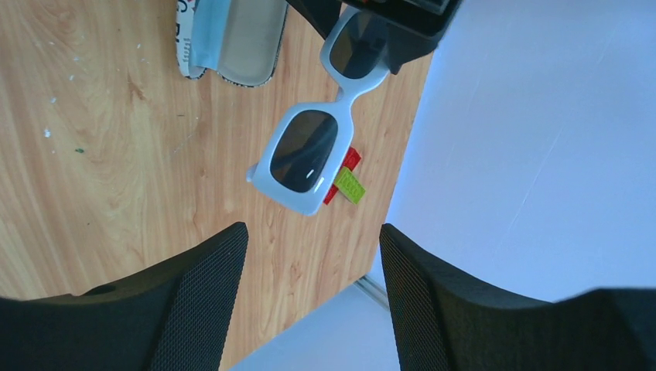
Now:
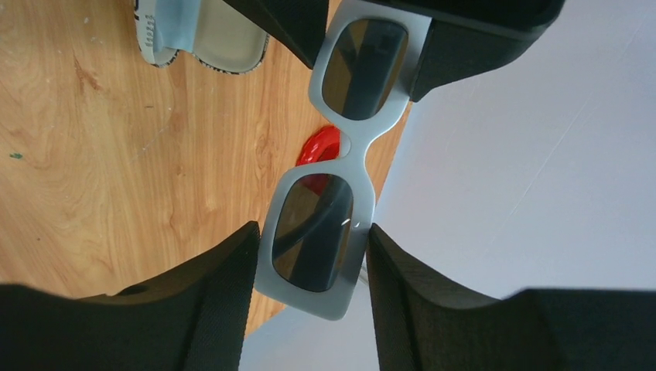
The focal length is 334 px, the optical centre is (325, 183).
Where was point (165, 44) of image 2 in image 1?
[197, 63]
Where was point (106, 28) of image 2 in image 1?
[152, 52]
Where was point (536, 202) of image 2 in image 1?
[534, 210]
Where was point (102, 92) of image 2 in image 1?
[146, 102]
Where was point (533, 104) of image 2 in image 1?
[522, 117]
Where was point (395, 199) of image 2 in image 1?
[402, 215]
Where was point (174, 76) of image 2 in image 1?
[201, 90]
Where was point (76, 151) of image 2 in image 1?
[122, 150]
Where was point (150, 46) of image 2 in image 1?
[186, 62]
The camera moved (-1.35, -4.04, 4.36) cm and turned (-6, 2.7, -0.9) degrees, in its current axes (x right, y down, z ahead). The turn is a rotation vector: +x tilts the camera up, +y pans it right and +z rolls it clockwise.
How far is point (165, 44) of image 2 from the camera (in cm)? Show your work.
Same point in image 1: (197, 63)
Lens distortion: small
Corrected for the turn = (197, 63) rotated by (6, -2.7, 0.9) degrees = (175, 17)
Shift in y = 17 - 44 = -27 px
Pixels from centre = 17 - 183 = -166 px
Depth = (focal length · move down - pixels from centre · move ahead) / shift = (334 · (-4.04) - (-166) · 4.36) / (-27) = (-1349.36 - (-723.76)) / (-27) = -625.6 / (-27) = 23.2 cm
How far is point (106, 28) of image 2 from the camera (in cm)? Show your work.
Same point in image 1: (152, 52)
Lens distortion: small
Corrected for the turn = (152, 52) rotated by (6, -2.7, 0.9) degrees = (125, 2)
Shift in y = 2 - 28 = -26 px
Pixels from centre = 2 - 183 = -181 px
Depth = (focal length · move down - pixels from centre · move ahead) / shift = (334 · (-4.04) - (-181) · 4.36) / (-26) = (-1349.36 - (-789.16)) / (-26) = -560.2 / (-26) = 21.5 cm
